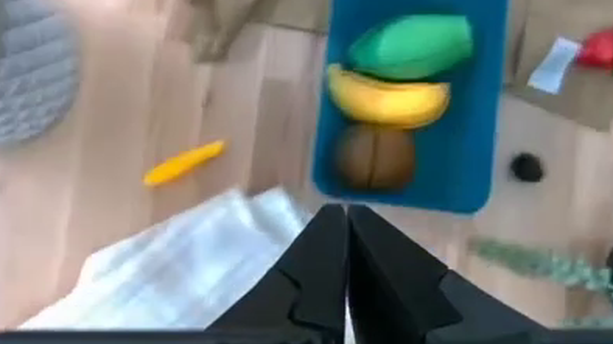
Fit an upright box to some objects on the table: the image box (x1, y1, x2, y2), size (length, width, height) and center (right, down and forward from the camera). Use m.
black berry: [510, 153, 545, 184], [0.021, 0.021, 0.017], [0.178, -0.002, 0.409] m

